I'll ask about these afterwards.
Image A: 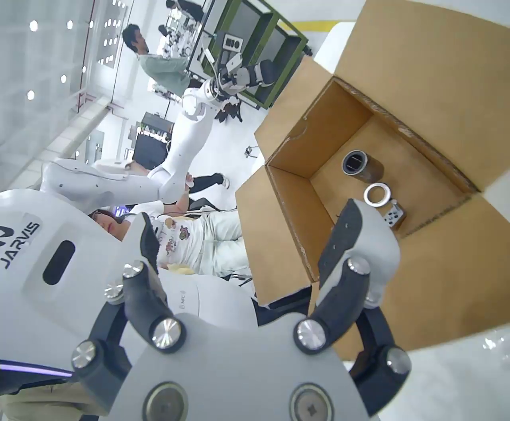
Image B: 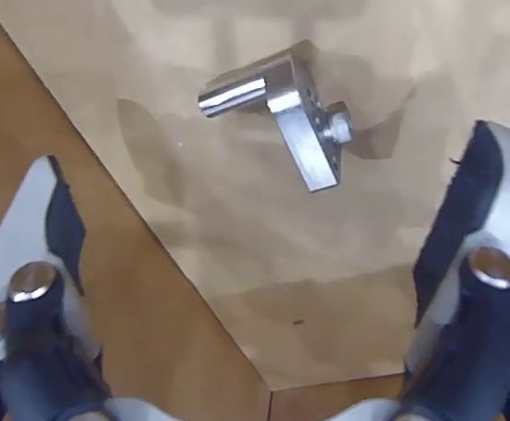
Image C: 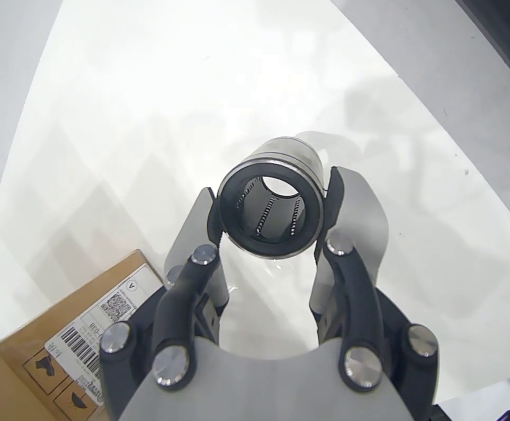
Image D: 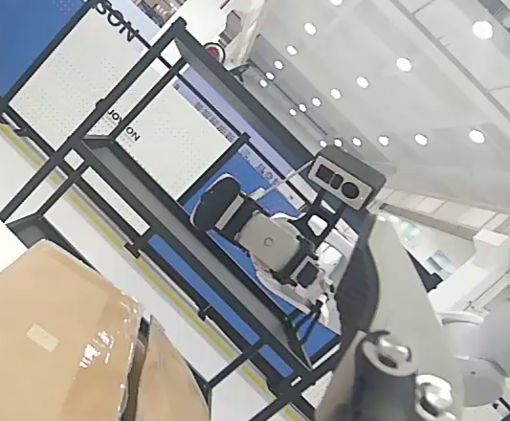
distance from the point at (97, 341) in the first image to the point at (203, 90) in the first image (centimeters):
59
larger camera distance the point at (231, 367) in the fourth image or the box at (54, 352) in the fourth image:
point at (231, 367) in the fourth image
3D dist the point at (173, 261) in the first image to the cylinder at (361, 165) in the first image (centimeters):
101
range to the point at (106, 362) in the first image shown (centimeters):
6
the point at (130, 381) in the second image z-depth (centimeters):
17
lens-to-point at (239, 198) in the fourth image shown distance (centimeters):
46
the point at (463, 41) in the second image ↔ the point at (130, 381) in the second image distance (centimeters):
17
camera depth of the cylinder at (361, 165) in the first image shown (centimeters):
37
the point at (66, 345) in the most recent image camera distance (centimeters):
29
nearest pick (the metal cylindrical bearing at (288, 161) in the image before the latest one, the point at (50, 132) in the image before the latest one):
metal cylindrical bearing at (288, 161) in the image before the latest one
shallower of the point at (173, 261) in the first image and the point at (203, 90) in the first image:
point at (203, 90) in the first image
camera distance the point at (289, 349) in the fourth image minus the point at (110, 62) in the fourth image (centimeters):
-201
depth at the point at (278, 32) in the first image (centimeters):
161
